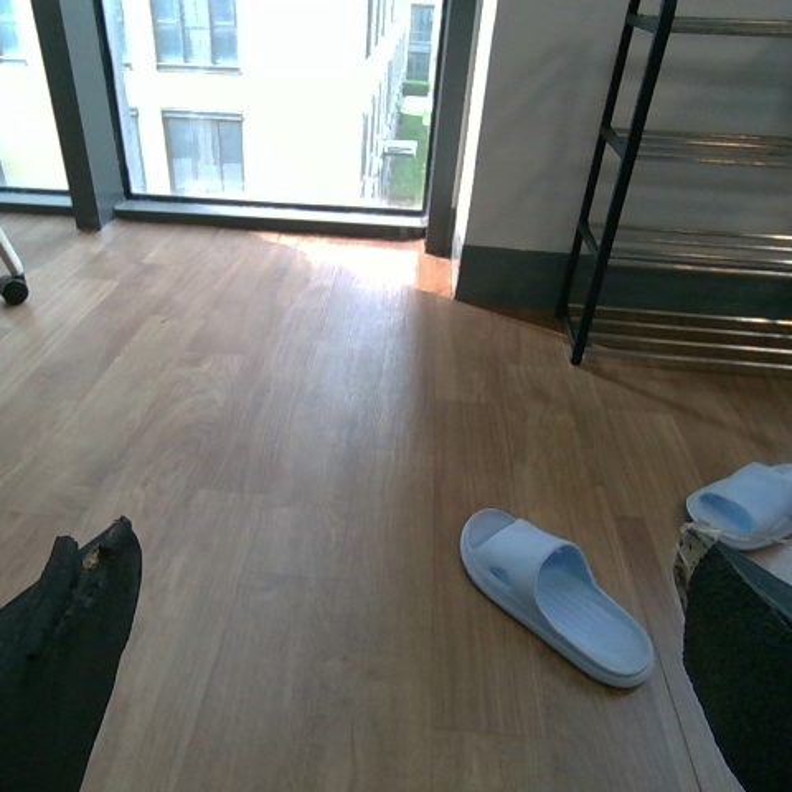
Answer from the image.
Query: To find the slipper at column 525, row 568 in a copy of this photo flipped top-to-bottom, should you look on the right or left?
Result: right
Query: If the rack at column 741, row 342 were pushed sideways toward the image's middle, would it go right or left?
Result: left
